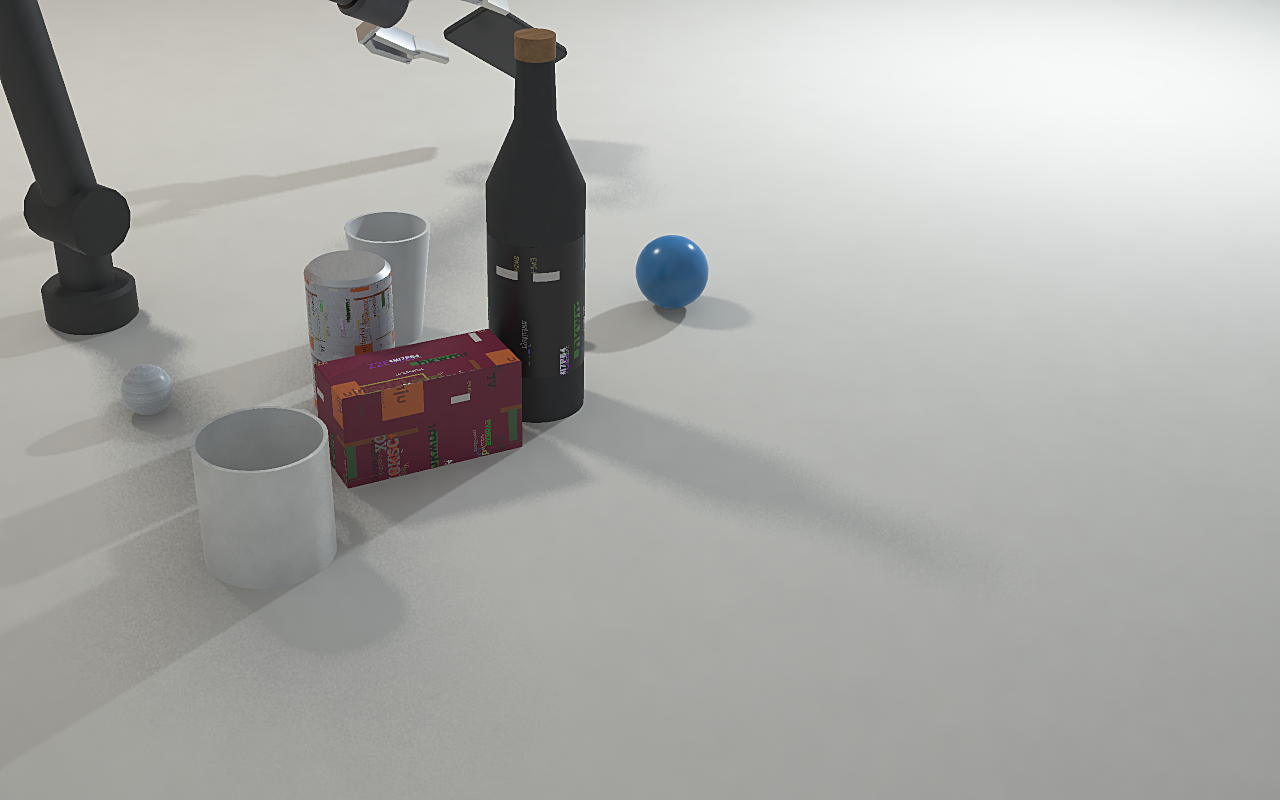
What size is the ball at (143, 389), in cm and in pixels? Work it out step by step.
Real size ≈ 3.9 cm
Edges: (120, 389), (172, 389)
Apparent size = 172 - 120 = 52 px
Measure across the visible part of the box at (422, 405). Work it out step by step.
Real size ≈ 9.5 cm
Edges: (410, 344), (435, 467)
Apparent size = √((435 - 410)² + (467 - 344)²) = 126 px
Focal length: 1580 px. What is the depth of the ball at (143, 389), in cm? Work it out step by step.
Distance from the camera = focal length × real size / apparent size = 1580 × 3.9 / 52 = 118.5 cm
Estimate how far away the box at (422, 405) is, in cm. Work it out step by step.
Distance from the camera = focal length × real size / apparent size = 1580 × 9.5 / 126 = 119.1 cm
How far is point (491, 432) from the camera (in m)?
1.194
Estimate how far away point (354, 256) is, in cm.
122.3
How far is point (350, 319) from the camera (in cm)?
119.5
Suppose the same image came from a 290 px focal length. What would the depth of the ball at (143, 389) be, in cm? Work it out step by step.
Distance from the camera = focal length × real size / apparent size = 290 × 3.9 / 52 = 21.8 cm
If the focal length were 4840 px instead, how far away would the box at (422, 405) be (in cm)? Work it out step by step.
Distance from the camera = focal length × real size / apparent size = 4840 × 9.5 / 126 = 364.9 cm
